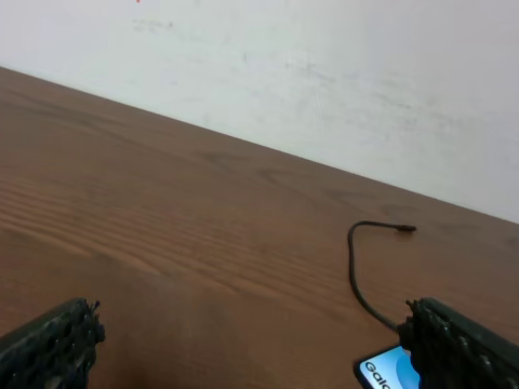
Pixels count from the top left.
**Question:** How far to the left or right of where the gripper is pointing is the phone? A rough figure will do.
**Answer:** right: 11 centimeters

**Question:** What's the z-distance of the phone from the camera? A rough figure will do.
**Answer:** ~29 centimeters

